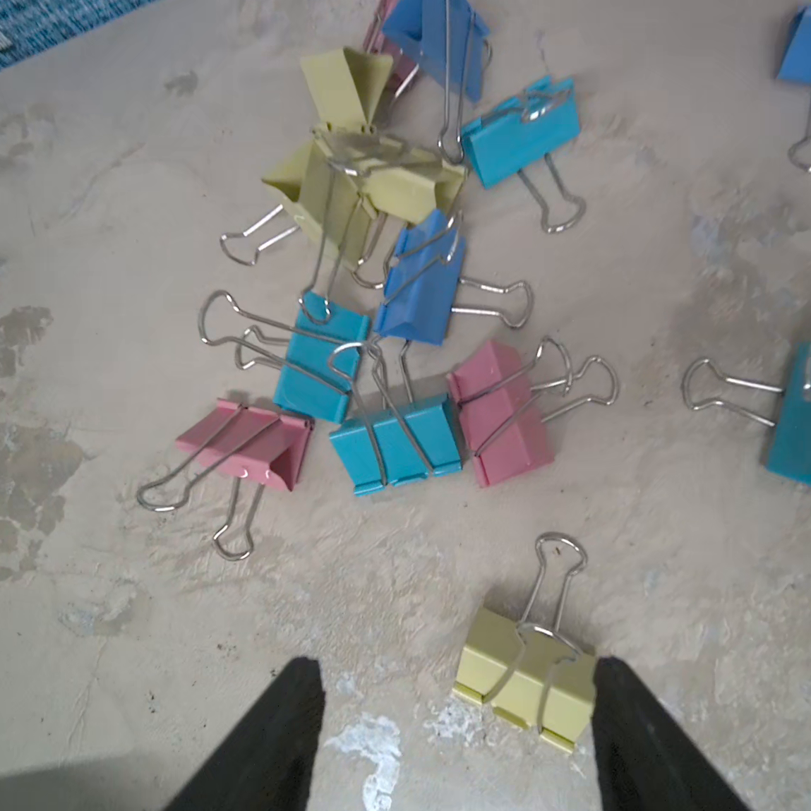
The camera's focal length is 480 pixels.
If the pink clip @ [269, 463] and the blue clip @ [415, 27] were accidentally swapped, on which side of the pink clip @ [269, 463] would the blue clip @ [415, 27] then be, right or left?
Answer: Left
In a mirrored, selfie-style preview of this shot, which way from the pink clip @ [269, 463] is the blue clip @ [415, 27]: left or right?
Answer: Left
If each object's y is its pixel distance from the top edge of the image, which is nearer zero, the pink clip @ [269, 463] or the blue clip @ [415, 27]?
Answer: The blue clip
